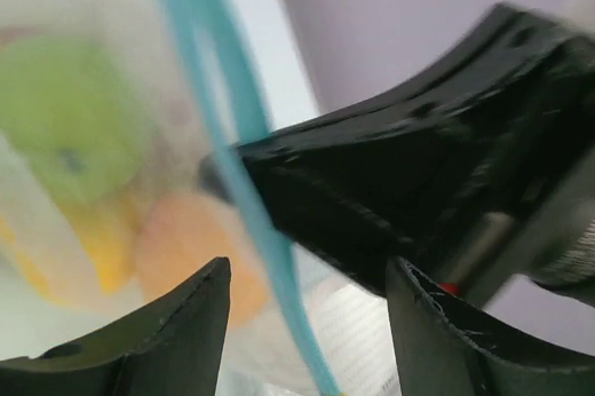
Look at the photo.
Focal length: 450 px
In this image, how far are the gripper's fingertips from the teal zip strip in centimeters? 8.6 centimeters
